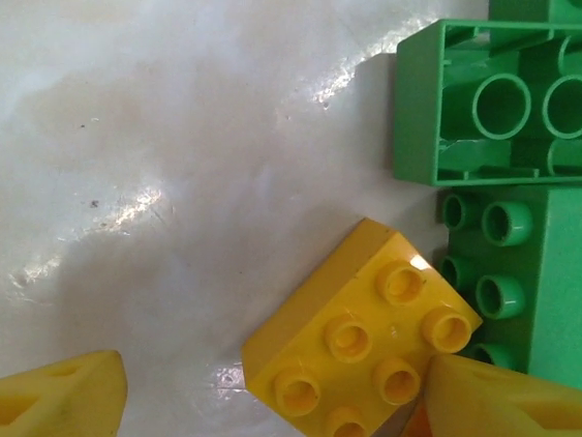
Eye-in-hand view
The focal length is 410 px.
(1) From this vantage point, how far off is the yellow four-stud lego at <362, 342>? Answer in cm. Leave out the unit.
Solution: 8.8
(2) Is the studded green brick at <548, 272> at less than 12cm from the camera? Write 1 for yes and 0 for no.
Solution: 1
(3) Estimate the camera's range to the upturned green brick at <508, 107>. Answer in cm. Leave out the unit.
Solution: 8.6
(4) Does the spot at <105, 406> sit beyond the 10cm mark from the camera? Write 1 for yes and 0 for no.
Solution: 0
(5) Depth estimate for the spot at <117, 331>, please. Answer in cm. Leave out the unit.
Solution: 9.8
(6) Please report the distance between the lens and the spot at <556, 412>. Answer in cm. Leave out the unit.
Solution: 7.3
